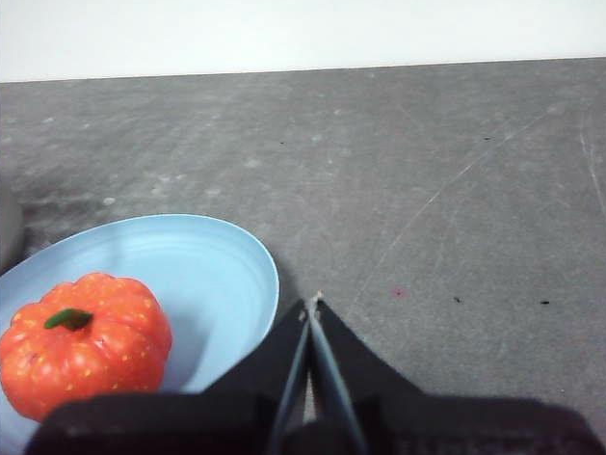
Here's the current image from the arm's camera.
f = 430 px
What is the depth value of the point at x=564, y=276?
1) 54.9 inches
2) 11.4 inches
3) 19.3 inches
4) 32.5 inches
2)
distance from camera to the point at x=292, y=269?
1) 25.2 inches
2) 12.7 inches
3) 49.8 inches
2)
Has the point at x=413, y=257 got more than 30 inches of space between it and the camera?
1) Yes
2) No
2)
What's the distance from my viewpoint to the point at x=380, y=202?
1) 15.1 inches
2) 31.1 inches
1)
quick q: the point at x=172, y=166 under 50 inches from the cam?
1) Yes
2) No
1)
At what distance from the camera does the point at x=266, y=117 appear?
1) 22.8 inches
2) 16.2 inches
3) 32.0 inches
1)
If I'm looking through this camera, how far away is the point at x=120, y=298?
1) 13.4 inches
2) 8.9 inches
2)
